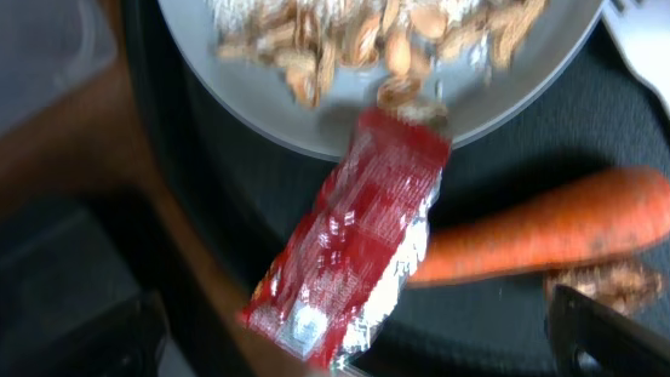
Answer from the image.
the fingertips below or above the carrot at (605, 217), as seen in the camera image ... below
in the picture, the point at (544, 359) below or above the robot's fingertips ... below
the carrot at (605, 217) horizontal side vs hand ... right
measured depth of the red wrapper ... 14 centimetres
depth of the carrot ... 15 centimetres
